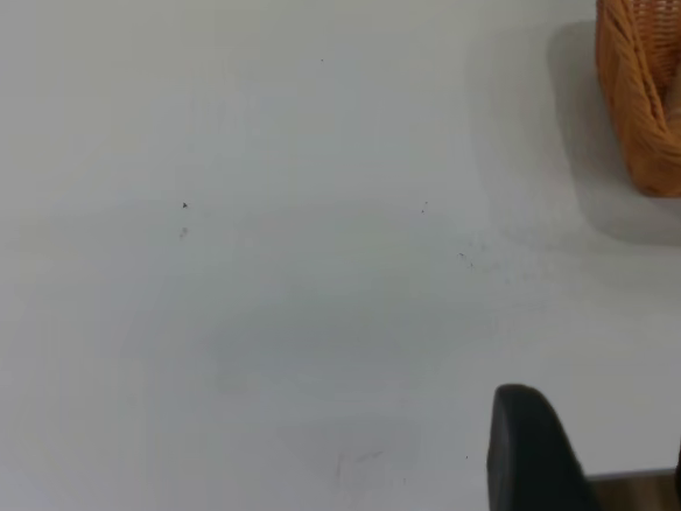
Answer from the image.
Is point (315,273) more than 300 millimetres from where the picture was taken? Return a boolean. True
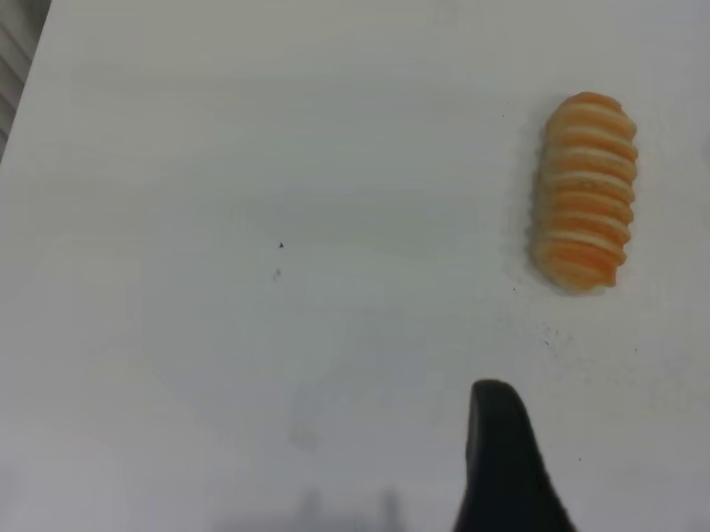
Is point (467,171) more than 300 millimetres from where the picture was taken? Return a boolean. True
